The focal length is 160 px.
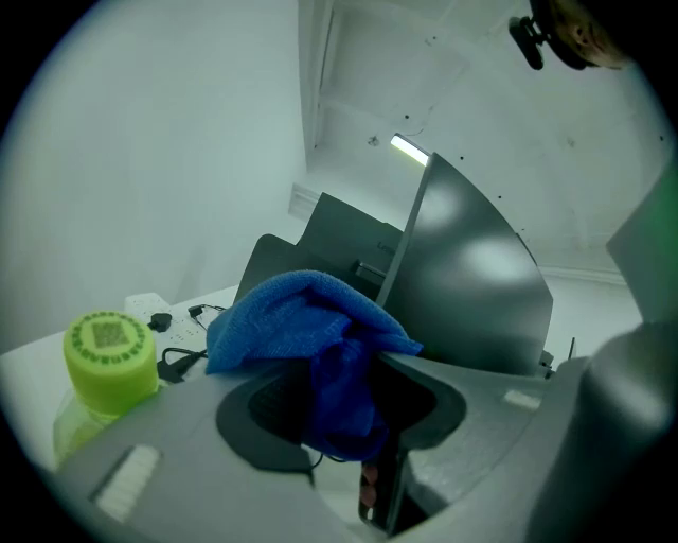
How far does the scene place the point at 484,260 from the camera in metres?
0.171

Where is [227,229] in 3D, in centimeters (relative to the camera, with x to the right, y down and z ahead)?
(-109.8, -41.9, 134.7)

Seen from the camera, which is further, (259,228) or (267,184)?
(259,228)

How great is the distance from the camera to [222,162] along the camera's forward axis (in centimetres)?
85.0

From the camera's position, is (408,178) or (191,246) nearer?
(191,246)

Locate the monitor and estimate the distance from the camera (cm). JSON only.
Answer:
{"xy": [466, 286], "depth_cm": 16.3}

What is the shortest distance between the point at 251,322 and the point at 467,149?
308.8cm

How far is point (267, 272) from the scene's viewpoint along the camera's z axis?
25.9cm

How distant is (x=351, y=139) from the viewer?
245.8 cm

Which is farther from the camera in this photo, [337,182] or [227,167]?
[337,182]

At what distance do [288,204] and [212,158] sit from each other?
2.178 m

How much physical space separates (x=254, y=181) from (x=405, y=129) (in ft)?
7.562

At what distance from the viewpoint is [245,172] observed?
1170 millimetres

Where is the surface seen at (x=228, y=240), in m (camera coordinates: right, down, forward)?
(-1.154, -0.334, 1.445)

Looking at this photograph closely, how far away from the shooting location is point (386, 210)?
3045mm

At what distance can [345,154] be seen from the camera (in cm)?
285.5

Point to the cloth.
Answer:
(308, 318)

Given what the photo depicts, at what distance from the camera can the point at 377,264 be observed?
496 mm

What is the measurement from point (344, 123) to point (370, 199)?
4.899ft
